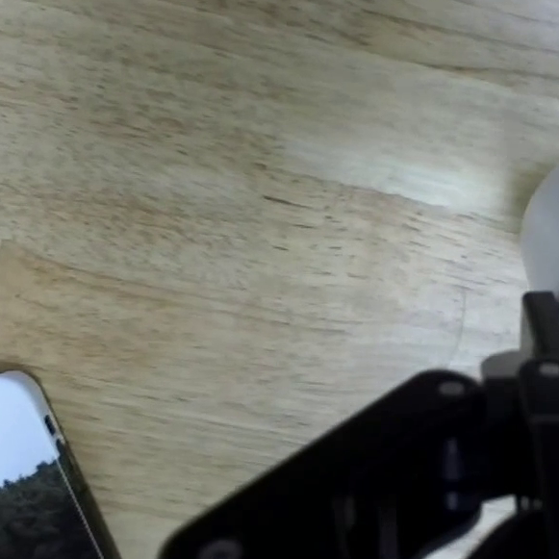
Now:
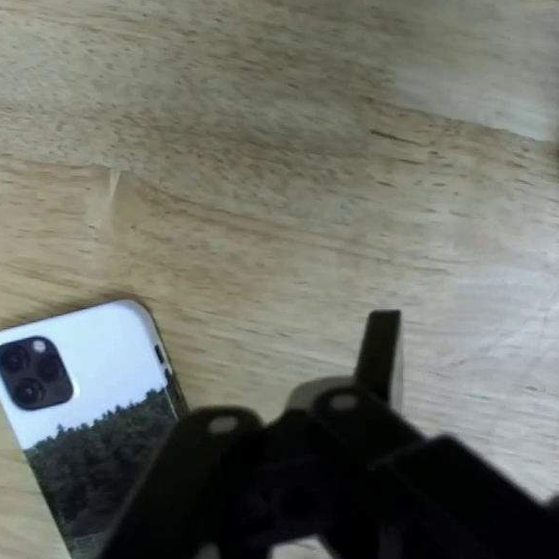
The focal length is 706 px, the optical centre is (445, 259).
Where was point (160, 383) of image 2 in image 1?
[51, 454]
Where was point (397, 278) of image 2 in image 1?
[296, 340]
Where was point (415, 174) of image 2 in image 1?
[310, 238]
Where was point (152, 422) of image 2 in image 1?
[44, 495]
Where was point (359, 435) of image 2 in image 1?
on the gripper
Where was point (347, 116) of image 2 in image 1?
[240, 183]
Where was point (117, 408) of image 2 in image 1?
[6, 482]
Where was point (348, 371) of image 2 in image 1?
[249, 432]
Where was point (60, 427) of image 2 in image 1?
out of view
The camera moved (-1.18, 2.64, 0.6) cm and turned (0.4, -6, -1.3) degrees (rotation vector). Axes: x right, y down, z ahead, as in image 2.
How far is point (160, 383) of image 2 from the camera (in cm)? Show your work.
Same point in image 1: (51, 454)
Lens distortion: small
With the camera's turn undone = (51, 454) rotated by (-0.4, 6, 1.3) degrees = (138, 442)
Parallax in y = 442 - 383 = 59 px
Pixels from centre = 442 - 259 = 183 px
Depth = (focal length * move down - pixels from centre * move ahead) / parallax = (706 * 2.64 - 183 * 0.6) / 59 = (1863.84 - 109.8) / 59 = 1754.04 / 59 = 29.7 cm
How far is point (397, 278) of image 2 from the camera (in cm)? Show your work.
Same point in image 1: (296, 340)
Lens distortion: small
With the camera's turn undone = (296, 340) rotated by (-0.4, 6, 1.3) degrees = (370, 341)
Parallax in y = 341 - 278 = 63 px
Pixels from centre = 341 - 259 = 82 px
Depth = (focal length * move down - pixels from centre * move ahead) / parallax = (706 * 2.64 - 82 * 0.6) / 63 = (1863.84 - 49.2) / 63 = 1814.64 / 63 = 28.8 cm
